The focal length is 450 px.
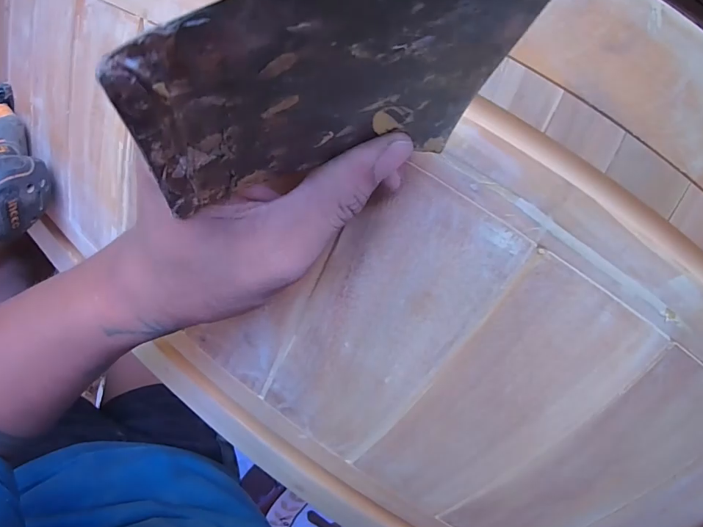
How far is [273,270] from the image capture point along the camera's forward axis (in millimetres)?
141

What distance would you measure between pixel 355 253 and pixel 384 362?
6.2 cm

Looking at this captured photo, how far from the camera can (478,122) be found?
0.153 meters

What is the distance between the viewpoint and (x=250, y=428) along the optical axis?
0.328 metres

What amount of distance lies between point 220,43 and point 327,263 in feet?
0.520

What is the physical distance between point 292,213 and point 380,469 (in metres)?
0.208

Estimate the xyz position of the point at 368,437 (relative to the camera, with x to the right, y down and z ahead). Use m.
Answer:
(0.012, 0.107, 0.264)

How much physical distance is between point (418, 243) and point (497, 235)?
0.034 metres

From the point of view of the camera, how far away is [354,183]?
5.50 inches

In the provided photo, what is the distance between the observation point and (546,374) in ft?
0.614

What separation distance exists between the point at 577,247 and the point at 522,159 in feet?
0.130

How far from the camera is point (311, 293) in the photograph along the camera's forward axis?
0.228 metres

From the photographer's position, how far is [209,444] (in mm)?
463

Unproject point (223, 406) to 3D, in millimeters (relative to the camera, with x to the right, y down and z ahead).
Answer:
(-97, 113, 332)

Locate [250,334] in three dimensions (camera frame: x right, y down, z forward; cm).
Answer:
(-6.0, 4.4, 26.9)

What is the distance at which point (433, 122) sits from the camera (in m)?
0.144

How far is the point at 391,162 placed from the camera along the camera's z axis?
0.474ft
